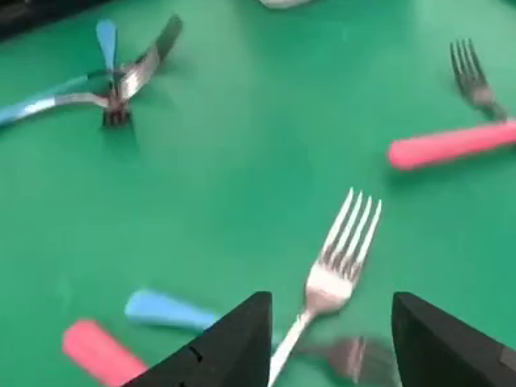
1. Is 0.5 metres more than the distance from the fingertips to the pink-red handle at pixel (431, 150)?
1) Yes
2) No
1
